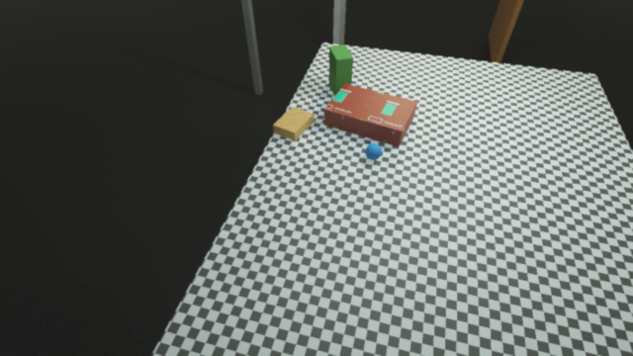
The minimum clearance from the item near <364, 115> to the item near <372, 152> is 44 mm.
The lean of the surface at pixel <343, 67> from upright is 0 deg.
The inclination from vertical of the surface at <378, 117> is 90 deg.
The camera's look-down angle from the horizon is 46 deg.
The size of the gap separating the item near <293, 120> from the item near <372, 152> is 177 mm.
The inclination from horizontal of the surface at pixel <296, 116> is 0 deg.
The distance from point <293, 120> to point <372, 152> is 232 mm.
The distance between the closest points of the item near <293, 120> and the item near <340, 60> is 126 mm.
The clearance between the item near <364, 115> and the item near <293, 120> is 30 mm.
